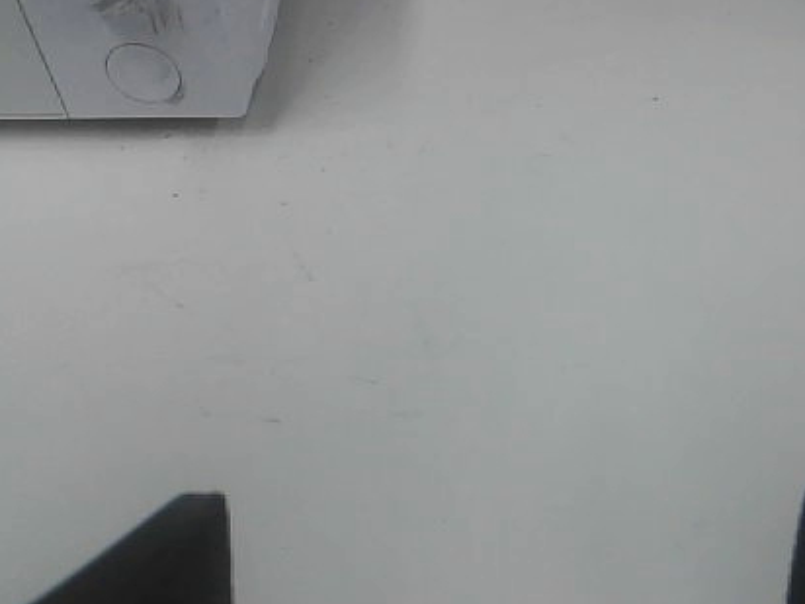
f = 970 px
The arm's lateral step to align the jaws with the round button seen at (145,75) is 6.8 in to the left.
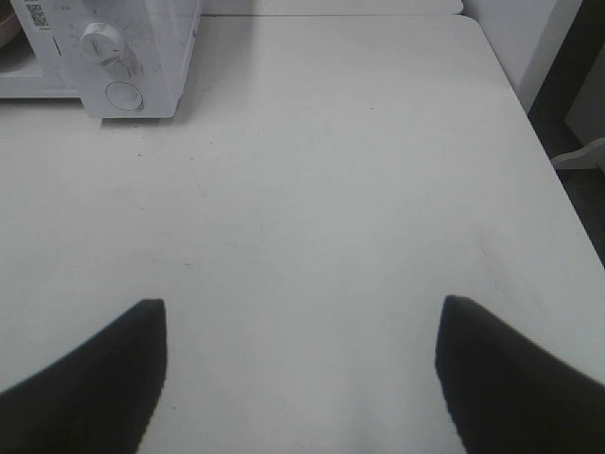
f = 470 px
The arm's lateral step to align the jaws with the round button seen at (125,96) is 6.8 in to the left.
